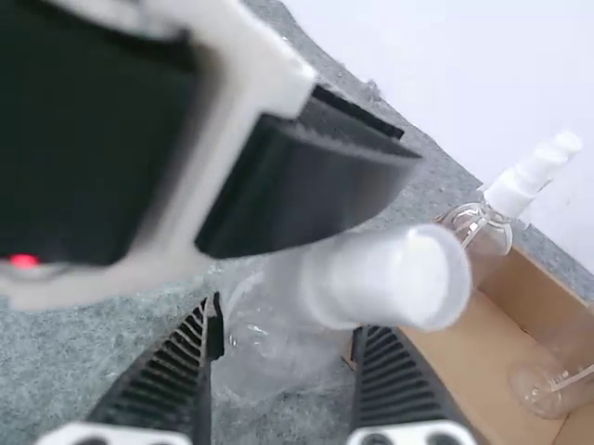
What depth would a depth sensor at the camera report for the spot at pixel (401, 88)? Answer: 0.513 m.
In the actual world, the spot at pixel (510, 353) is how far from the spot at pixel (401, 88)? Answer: 0.329 m.
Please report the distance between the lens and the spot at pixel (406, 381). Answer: 0.090 m.
